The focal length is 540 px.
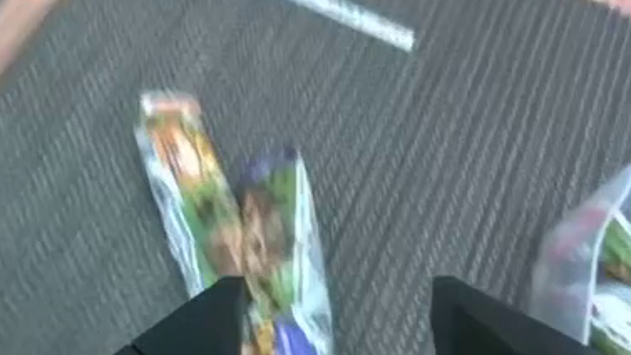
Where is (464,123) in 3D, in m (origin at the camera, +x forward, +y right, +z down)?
(0.313, 0.083, -0.030)

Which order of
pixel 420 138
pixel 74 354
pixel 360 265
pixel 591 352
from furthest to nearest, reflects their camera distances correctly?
pixel 420 138 → pixel 360 265 → pixel 74 354 → pixel 591 352

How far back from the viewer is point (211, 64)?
307mm

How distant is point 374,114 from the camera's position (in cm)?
30.8

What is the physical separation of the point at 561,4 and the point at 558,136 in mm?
96

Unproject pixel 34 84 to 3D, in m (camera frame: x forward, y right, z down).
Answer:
(0.287, -0.152, -0.050)

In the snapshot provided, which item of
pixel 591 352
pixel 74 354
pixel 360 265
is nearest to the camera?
pixel 591 352

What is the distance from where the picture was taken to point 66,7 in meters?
0.308

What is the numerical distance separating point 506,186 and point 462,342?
0.225 m

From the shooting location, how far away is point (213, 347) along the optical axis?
0.255 ft

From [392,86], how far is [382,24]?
4.3 cm

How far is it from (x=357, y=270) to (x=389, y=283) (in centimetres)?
1.7

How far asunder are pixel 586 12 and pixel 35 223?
0.347 m

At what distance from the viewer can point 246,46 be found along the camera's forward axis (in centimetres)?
31.4

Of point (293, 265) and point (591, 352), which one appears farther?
point (293, 265)

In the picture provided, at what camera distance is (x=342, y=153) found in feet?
0.971

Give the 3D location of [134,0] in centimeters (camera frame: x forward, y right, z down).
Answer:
(31.6, -10.6, -10.3)

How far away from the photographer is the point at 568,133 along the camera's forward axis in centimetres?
32.0

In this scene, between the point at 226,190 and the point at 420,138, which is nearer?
the point at 226,190

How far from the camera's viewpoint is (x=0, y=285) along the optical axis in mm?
246

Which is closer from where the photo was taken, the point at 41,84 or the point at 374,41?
the point at 41,84

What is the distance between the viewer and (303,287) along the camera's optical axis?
0.243m
